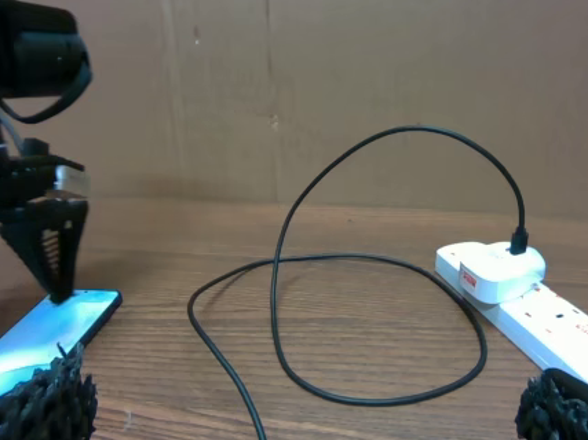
With respect to the gripper tips, the lateral displacement of the white power strip is 7.1 in right.
The phone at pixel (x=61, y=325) lies to the gripper's left.
The phone lies ahead of the gripper tips, along the gripper axis, by 9.7 in.
